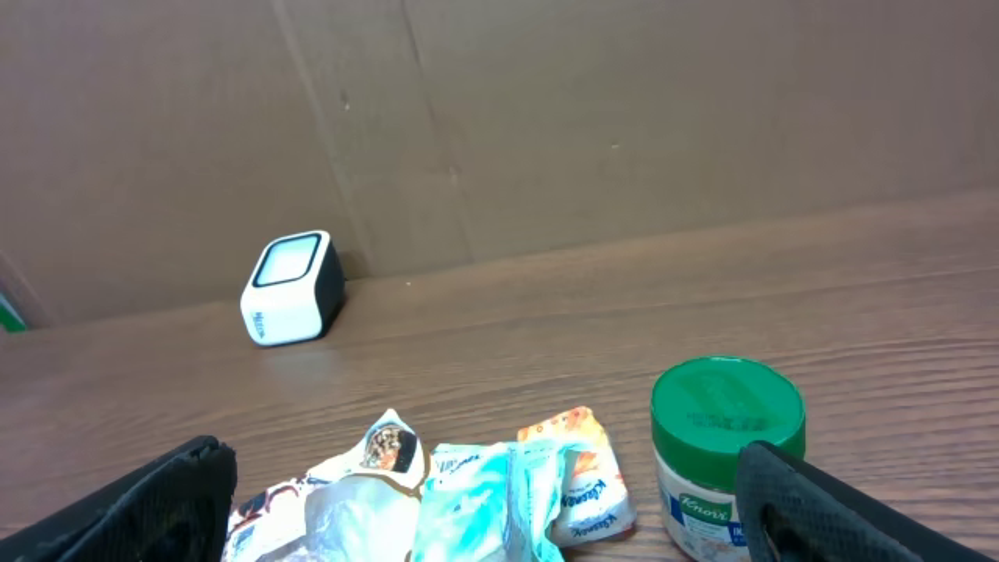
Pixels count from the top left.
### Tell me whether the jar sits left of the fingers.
no

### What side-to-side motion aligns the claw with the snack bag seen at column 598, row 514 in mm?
right: 53

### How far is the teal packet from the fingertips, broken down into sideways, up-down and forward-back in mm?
left: 2, down: 113, forward: 90

